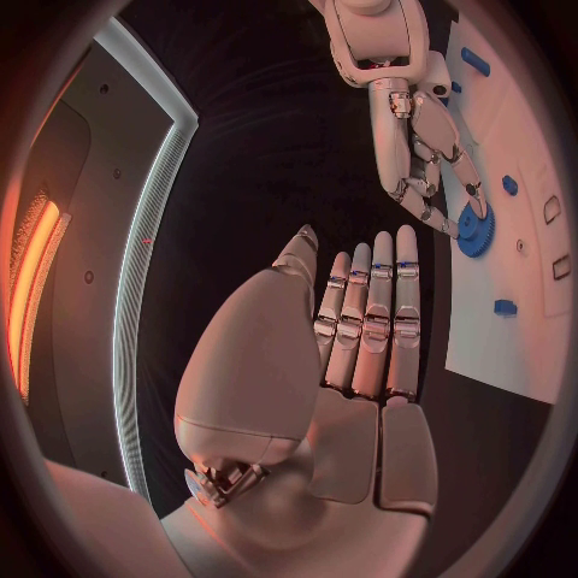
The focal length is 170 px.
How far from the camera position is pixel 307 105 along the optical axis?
78.6 centimetres

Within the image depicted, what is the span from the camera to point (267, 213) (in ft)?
2.359

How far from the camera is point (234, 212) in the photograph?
784 mm

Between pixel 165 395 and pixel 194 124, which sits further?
pixel 194 124

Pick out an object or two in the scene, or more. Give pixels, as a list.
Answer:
- gear [476,230]

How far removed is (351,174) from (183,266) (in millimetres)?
959

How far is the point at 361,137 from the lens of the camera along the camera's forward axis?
0.649m

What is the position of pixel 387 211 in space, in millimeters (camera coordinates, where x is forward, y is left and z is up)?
(560, -376, 241)

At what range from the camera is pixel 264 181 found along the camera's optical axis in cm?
76.1

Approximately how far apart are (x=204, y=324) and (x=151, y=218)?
89.6cm

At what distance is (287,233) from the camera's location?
0.673 meters

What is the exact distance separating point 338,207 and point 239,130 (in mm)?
891

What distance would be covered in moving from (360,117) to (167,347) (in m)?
1.507

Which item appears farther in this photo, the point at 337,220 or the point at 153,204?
the point at 153,204

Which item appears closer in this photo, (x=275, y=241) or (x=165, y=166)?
(x=275, y=241)

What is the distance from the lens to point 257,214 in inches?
29.01

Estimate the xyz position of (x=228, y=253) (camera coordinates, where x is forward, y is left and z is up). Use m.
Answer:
(0.749, 0.301, 0.132)

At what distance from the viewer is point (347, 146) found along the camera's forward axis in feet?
2.168
